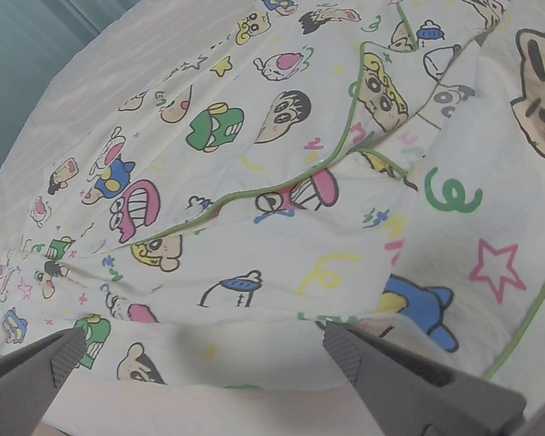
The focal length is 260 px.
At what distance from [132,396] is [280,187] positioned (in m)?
0.151

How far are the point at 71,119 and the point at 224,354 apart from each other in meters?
0.533

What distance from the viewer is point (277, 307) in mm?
111

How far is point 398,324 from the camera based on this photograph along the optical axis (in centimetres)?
9.5

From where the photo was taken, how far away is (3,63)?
83.2 centimetres

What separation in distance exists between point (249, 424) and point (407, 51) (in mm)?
233

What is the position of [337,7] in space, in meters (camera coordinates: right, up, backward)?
(0.076, 0.198, -0.207)

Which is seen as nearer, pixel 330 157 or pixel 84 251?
pixel 330 157

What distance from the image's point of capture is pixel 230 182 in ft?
0.498

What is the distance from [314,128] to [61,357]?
160mm

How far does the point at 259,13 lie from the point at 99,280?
30.1 cm

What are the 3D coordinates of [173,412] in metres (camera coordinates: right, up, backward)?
(-0.046, -0.106, -0.112)

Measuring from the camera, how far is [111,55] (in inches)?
19.39

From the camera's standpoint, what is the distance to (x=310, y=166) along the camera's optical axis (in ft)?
0.446

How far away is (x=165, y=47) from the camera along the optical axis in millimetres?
339

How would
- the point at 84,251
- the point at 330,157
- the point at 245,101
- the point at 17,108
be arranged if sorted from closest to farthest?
the point at 330,157
the point at 84,251
the point at 245,101
the point at 17,108

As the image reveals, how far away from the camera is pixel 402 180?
11.4 cm

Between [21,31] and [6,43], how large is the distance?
14.4 cm

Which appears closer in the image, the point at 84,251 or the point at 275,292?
the point at 275,292

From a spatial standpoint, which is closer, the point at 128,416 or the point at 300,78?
the point at 128,416

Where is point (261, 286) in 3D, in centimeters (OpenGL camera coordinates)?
(-0.4, -3.1, -11.6)

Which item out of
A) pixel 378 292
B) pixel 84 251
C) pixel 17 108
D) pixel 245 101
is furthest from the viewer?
pixel 17 108

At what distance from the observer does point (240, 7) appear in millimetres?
299
